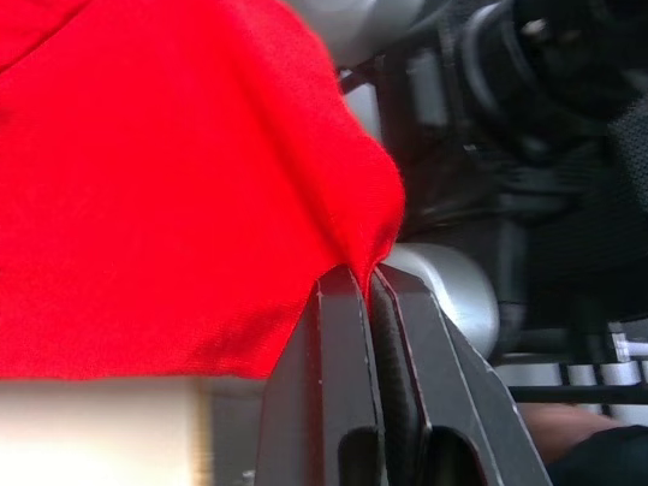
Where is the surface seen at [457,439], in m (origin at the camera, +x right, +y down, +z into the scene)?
(0.016, 0.024, 0.057)

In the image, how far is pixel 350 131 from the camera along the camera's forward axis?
0.101 meters

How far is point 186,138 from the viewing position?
0.421 ft

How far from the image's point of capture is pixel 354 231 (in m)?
0.090

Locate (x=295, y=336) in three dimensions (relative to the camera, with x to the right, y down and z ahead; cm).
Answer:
(-0.4, 1.4, 7.2)

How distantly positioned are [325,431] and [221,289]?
0.195 ft

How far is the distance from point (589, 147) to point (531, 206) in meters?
0.043

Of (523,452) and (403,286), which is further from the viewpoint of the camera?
(403,286)

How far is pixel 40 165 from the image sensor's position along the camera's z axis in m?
0.141

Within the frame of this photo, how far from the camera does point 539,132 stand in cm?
22.8

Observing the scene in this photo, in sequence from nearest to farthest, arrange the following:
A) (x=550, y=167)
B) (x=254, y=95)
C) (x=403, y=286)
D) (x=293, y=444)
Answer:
(x=293, y=444) < (x=403, y=286) < (x=254, y=95) < (x=550, y=167)

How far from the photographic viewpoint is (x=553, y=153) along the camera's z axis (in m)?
0.237

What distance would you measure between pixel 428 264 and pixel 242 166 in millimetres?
162

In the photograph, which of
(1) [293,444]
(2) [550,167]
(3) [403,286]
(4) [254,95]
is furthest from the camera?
(2) [550,167]

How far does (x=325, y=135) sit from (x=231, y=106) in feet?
0.117

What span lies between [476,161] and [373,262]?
17.7 cm

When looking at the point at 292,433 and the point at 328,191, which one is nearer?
the point at 292,433

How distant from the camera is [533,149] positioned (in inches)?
9.23

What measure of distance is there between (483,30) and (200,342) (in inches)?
8.10

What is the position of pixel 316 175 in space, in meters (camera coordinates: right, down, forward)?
(-0.002, -0.014, 0.098)

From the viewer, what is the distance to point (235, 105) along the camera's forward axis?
12.1 cm

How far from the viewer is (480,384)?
6.4 cm
